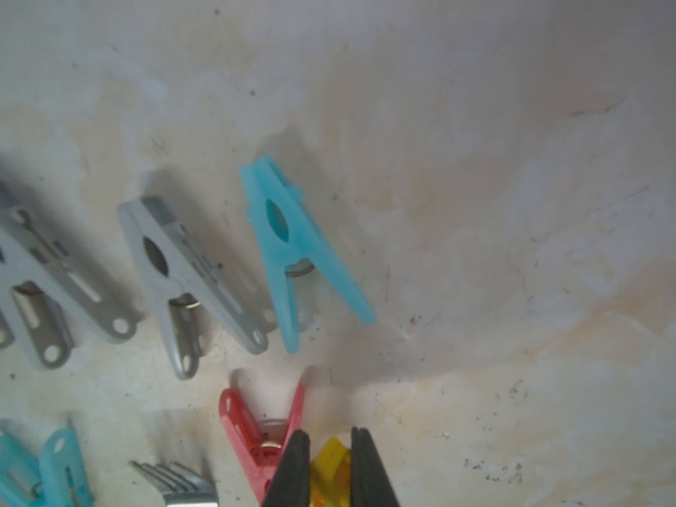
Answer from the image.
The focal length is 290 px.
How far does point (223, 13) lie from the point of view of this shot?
75 millimetres
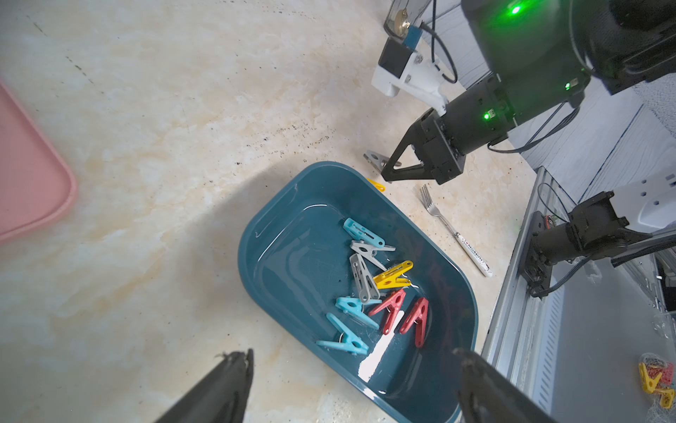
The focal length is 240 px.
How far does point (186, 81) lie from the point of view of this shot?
279 millimetres
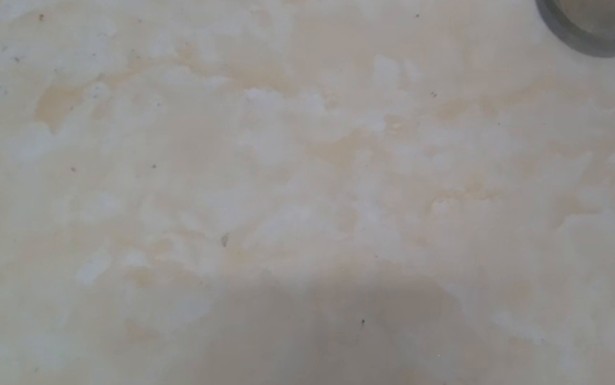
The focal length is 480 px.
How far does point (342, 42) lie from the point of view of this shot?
219 millimetres
